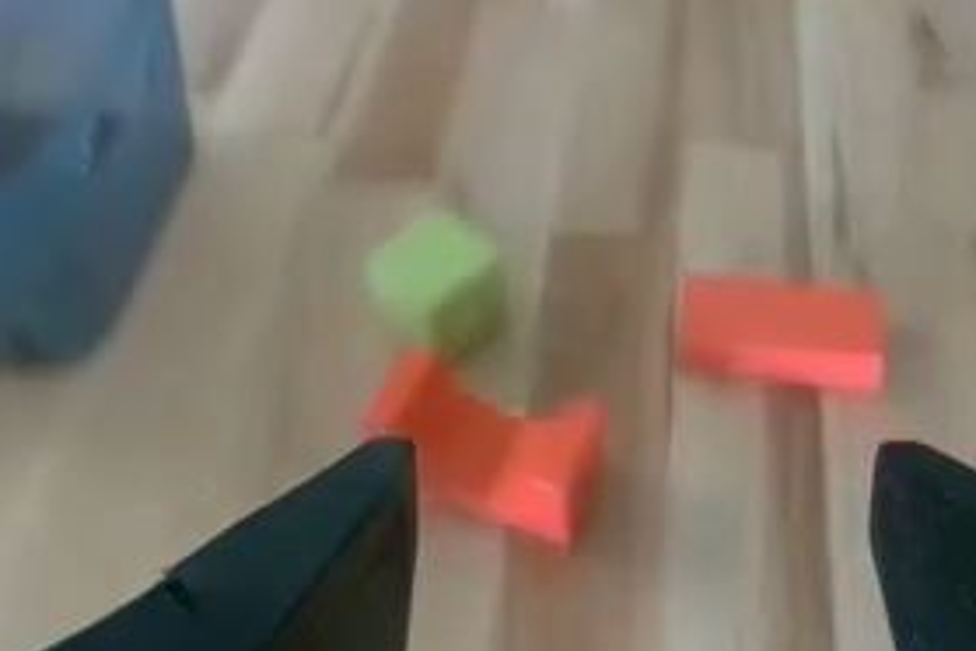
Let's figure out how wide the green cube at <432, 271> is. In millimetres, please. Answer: That'd be about 42 millimetres.
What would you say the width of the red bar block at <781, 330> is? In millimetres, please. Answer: 30 millimetres, roughly.
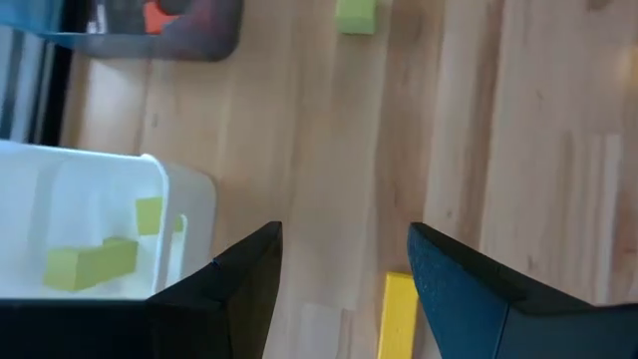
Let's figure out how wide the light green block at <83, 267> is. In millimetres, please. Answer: That'd be about 31 millimetres.
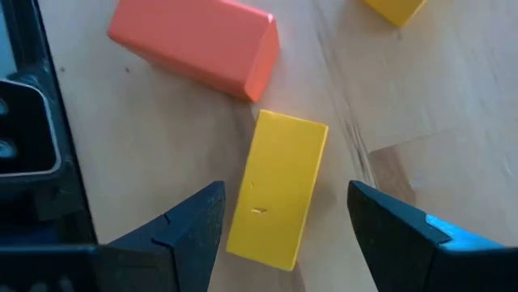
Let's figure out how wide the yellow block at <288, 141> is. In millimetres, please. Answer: That'd be about 28 millimetres.
